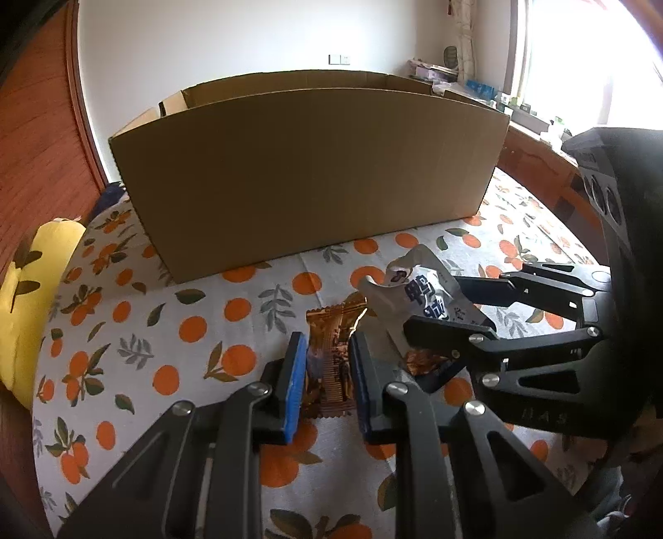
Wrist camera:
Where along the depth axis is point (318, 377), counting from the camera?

11.6 cm.

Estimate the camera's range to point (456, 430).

6.1 cm.

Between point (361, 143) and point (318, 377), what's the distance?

13.5 cm.

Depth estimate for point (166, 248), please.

14.7 cm.

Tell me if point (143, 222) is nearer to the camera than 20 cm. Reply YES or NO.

YES.

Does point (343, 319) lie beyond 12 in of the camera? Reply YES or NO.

NO.

